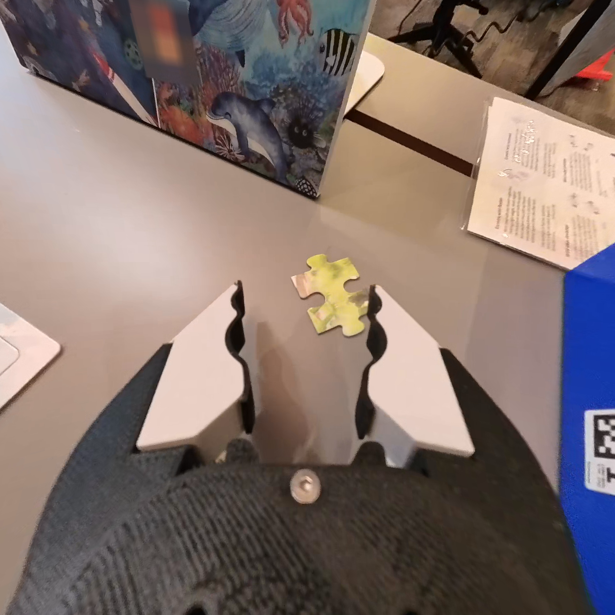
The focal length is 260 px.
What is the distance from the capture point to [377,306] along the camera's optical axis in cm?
11.7

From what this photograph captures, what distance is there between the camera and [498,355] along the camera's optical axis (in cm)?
17.3

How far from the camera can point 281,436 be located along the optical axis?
142 mm

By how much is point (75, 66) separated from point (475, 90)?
0.405 meters

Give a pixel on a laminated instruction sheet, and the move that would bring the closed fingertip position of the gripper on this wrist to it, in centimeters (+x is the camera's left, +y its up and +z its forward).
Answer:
(545, 186), offset (-22.5, 10.0, 9.2)

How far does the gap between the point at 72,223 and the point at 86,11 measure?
0.154 metres

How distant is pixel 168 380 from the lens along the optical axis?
7.6 centimetres

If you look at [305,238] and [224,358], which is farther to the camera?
[305,238]

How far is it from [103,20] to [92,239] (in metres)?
0.159

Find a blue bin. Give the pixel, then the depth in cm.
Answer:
[592, 332], 16.2 cm

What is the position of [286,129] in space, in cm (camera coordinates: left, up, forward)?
(1.5, 12.7, 18.4)

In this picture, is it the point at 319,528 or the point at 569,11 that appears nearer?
the point at 319,528

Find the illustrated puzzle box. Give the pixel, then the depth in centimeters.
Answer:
[233, 100], 18.6 centimeters

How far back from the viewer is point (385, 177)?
0.231 meters

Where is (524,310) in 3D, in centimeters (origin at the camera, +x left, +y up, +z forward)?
(-16.0, -0.2, 18.9)

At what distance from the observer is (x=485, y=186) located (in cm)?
23.5

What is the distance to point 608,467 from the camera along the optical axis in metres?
0.125

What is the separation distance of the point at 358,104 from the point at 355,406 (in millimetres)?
297

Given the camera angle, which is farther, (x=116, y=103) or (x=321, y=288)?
(x=116, y=103)

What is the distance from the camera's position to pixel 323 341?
16.6cm
